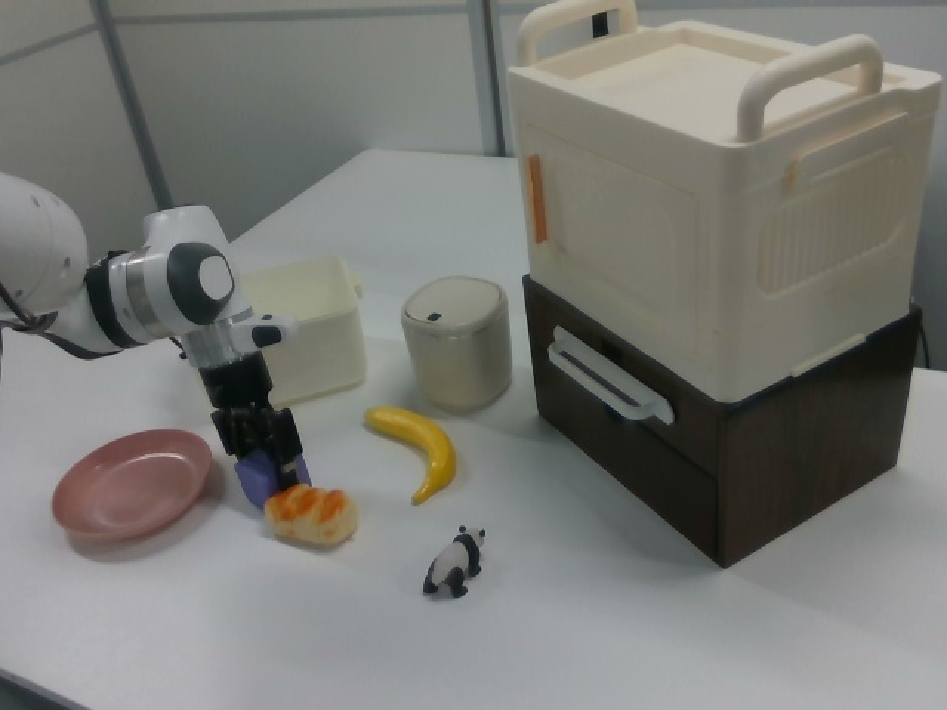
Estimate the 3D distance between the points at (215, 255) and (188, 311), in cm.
7.8
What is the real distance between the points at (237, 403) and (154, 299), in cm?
18.0
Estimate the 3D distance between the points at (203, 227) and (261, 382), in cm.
19.0
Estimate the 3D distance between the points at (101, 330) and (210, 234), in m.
0.16
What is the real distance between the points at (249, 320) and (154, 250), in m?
0.14
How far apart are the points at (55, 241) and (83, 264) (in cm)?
4.3
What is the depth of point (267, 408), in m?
1.06
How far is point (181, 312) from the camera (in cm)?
91.4
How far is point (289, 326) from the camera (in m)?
1.03
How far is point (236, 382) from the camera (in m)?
1.03
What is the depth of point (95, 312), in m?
0.92
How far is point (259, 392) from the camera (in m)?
1.05
